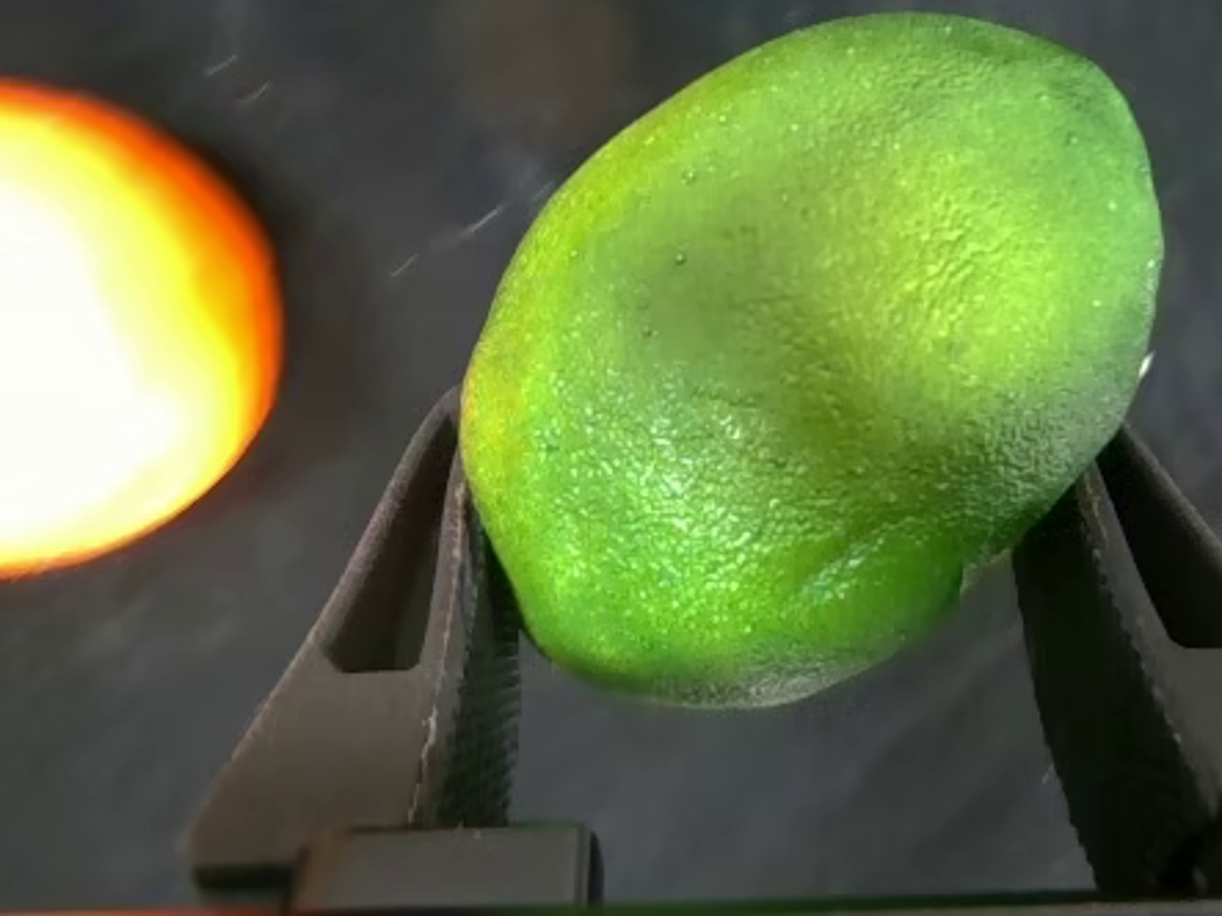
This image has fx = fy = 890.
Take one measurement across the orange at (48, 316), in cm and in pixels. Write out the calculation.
Actual size: about 7.4 cm
Edges: (48, 89), (48, 569)
Size in the image = 569 - 89 = 480 px
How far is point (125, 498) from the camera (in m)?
0.14
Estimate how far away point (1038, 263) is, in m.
0.07
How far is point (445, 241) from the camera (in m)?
0.18
